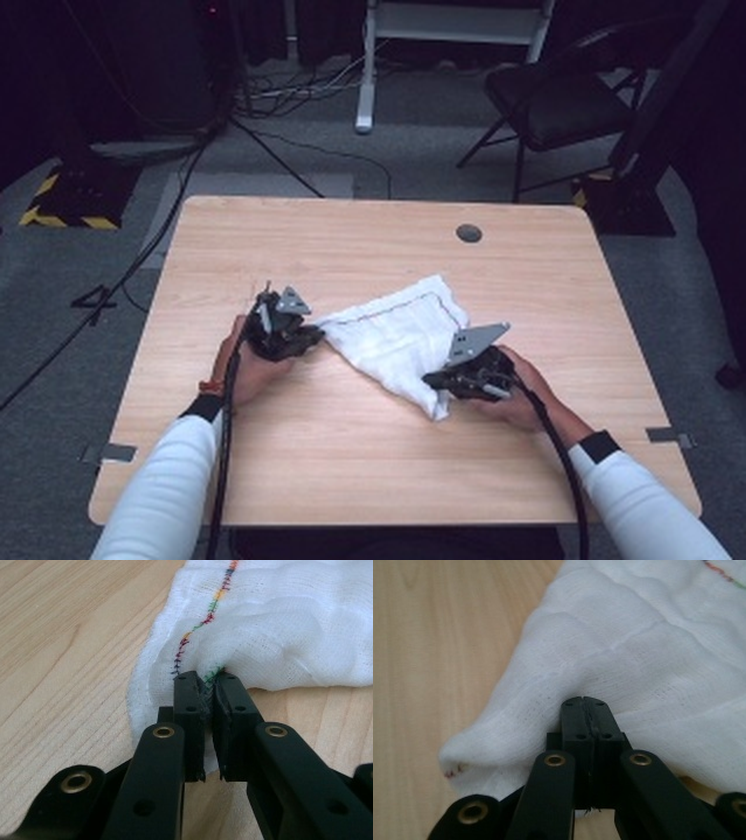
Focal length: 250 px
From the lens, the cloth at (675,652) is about 11.8 cm away.
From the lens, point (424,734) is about 11.7 cm away.
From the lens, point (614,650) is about 11.5 cm away.
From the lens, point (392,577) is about 15.9 cm away.
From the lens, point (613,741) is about 7.5 cm away.
